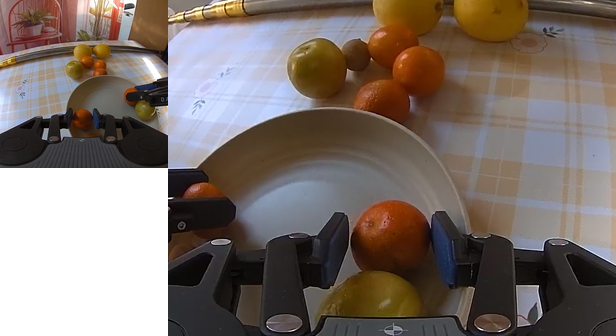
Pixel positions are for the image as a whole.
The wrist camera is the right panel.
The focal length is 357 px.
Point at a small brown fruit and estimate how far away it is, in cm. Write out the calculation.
Pixel: (357, 55)
Edges: (351, 39), (361, 71)
Size in the image = sqrt((361 - 351)^2 + (71 - 39)^2) = 34 px
Real size ≈ 2.7 cm
Distance from the camera = focal length * real size / size in the image = 357 * 2.7 / 34 = 28.4 cm
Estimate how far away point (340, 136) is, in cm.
22.7
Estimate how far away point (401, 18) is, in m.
0.281
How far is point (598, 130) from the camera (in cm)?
20.2
